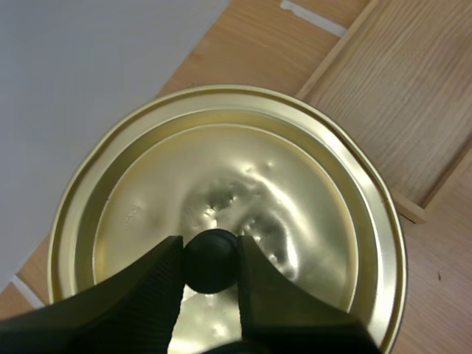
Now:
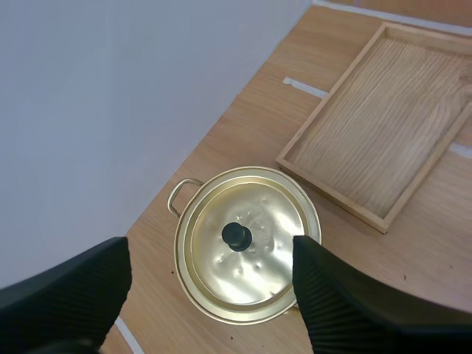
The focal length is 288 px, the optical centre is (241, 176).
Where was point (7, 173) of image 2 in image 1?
out of view
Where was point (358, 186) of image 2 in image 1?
[387, 161]
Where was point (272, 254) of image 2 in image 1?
[291, 266]
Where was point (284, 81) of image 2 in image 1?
[281, 5]
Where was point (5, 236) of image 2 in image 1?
out of view
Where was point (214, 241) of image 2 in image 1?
hidden
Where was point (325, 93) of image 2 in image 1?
[340, 27]
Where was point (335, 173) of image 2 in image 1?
[357, 142]
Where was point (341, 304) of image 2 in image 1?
on the gripper
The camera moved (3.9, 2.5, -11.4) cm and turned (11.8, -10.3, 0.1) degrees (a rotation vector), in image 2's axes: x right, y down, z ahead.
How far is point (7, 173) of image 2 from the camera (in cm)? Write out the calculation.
In image 1: out of view, so can't triangulate
Estimated depth ≈ 29.5 cm
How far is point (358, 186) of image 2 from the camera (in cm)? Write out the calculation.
In image 1: (387, 161)
Lens distortion: small
Corrected for the turn = (387, 161) rotated by (-11.8, 10.3, -0.1) degrees = (462, 222)
Shift in x = 462 − 358 = 104 px
Pixels from centre = 462 − 241 = 221 px
Depth = (focal length × move right − pixels from centre × move ahead) / shift = (288 × 3.9 − 221 × (-11.4)) / 104 = (1123.2 − (-2519.4)) / 104 = 3642.6 / 104 = 35.0 cm
